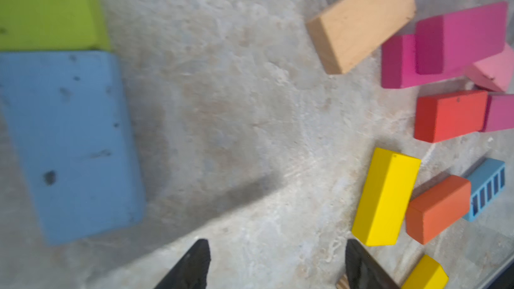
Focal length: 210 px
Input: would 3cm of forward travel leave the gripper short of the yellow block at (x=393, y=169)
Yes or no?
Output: Yes
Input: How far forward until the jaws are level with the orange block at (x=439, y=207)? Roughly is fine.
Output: 2in from the fingertips.
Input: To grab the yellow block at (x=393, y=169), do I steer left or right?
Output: Right, as far as I can tell.
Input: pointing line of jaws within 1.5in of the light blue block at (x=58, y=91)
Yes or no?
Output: No
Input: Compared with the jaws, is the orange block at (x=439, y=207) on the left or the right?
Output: Going by the photo, right.
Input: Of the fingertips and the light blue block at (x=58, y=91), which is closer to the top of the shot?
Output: The light blue block at (x=58, y=91) is closer to the top edge than the fingertips.
